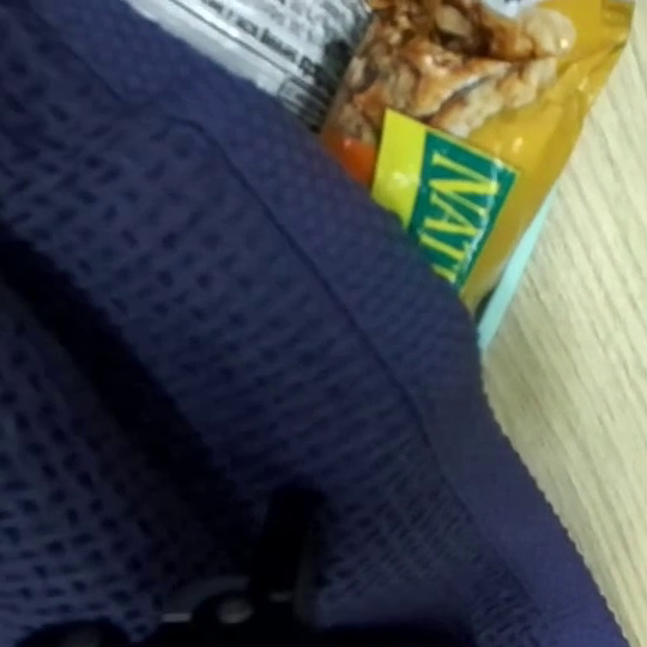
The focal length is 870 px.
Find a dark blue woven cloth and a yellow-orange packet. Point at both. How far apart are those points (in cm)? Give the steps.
Dark blue woven cloth: pixel (24, 313), depth ~ 12.9 cm
Yellow-orange packet: pixel (477, 73), depth ~ 14.5 cm
Offset across the image ~ 8.0 cm
Depth offset = 14.5 - 12.9 = 1.6 cm
Distance = sqrt(offset across the image**2 + depth offset**2) = sqrt(8.0**2 + 1.6**2) = 8.2 cm
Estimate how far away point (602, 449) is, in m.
0.217
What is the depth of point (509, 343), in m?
0.206
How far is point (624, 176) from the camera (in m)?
0.199
